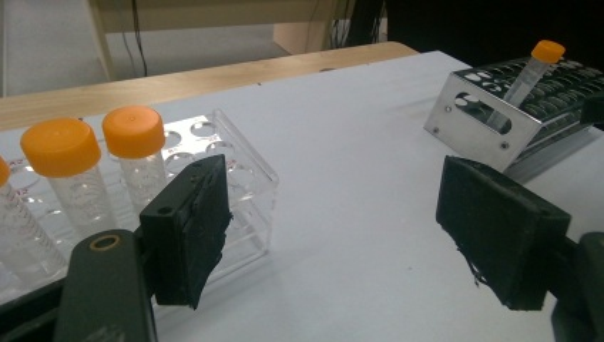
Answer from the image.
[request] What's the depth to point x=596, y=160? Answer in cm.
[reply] It's 38.2 centimeters away.
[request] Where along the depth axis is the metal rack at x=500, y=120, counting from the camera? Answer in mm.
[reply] It's about 309 millimeters away.
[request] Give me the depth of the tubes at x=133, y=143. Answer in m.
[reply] It's roughly 0.113 meters from the lens.
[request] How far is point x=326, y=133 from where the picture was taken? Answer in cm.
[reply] About 34.1 centimeters.
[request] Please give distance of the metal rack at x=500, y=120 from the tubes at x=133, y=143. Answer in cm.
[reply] Just about 33.0 centimeters.
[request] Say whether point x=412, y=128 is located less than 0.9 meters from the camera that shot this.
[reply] Yes
